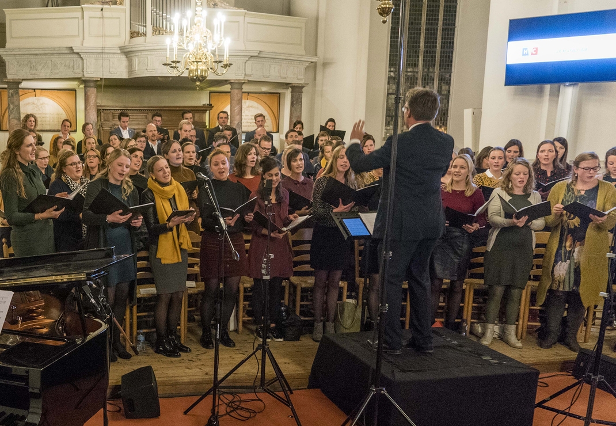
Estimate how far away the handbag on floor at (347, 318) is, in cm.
464.1
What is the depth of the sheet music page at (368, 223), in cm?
379.9
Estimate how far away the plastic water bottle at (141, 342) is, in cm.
442.6
